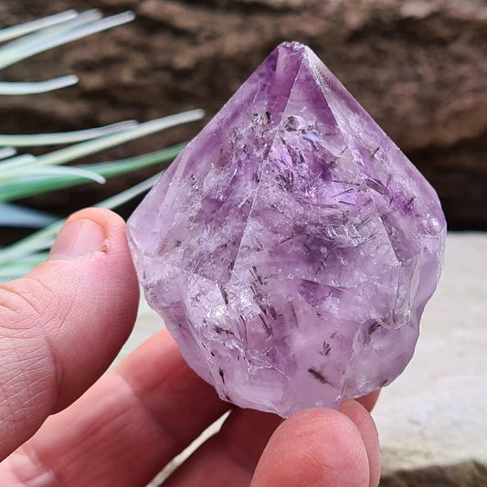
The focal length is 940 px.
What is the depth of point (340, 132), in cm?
17.1
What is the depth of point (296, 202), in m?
0.166
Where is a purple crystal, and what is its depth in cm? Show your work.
Location: (290, 243)
Endpoints: (284, 43), (295, 410)
Size in the image = sqrt((295 - 284)^2 + (410 - 43)^2) = 367 px
Physical size ≈ 6.6 cm
Distance = focal length * physical size / size in the image = 940 * 6.6 / 367 = 16.9 cm
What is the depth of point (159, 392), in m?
0.214
